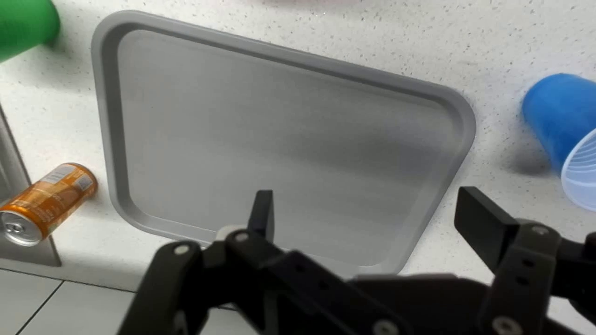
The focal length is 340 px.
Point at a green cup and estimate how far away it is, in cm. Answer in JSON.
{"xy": [30, 21], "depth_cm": 32.3}
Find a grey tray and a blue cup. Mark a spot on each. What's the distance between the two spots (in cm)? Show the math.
Grey tray: at (239, 115), depth: about 39.4 cm
Blue cup: at (559, 100), depth: about 29.3 cm
Difference in the image plane: about 29.5 cm
Depth difference = 39.4 - 29.3 = 10.1 cm
Straight-line distance = sqrt(difference in the image plane^2 + depth difference^2) = sqrt(29.5^2 + 10.1^2) = 31.2 cm
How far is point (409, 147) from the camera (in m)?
0.389
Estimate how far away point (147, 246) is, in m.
0.539
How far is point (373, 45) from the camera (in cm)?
33.8
